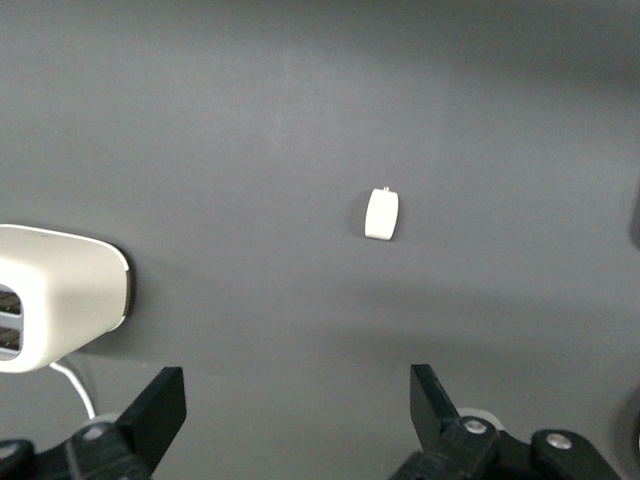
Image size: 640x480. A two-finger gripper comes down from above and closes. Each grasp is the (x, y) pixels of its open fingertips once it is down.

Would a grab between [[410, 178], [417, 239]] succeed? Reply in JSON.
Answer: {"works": false, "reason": "misses"}

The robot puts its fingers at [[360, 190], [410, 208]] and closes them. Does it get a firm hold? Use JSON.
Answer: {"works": true}

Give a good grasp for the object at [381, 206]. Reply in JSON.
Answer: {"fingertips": [[359, 210], [402, 218]]}

